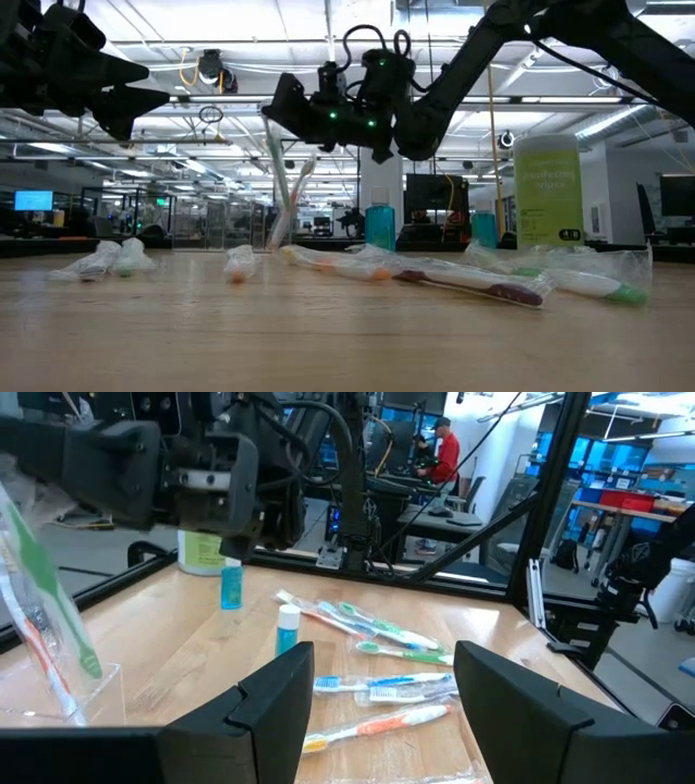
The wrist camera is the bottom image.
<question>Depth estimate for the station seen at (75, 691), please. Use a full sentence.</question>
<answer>Relative to the camera, the station seen at (75, 691) sits at a depth of 9.2 inches.</answer>
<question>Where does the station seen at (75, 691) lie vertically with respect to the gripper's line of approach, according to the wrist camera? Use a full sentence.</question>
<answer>In the wrist view, the vertical jog that puts the tool tip in line with the station seen at (75, 691) is 3.4 inches down.</answer>
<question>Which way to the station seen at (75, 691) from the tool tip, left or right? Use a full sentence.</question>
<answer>The station seen at (75, 691) is positioned to the gripper's left.</answer>
